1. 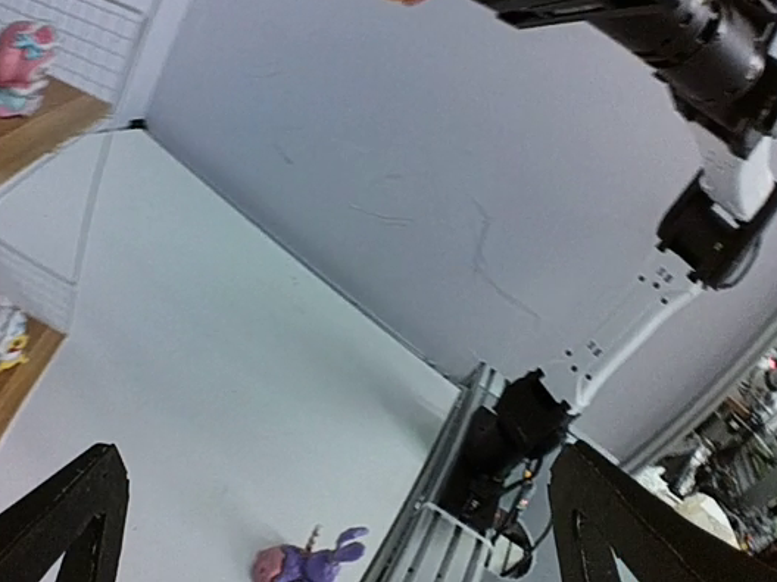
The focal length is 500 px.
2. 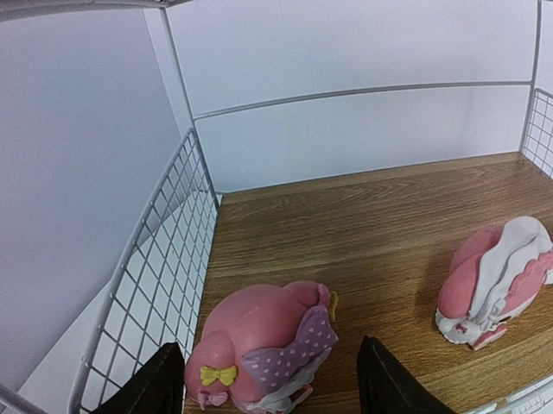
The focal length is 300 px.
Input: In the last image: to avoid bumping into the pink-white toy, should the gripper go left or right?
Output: left
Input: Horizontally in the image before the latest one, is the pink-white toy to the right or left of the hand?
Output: left
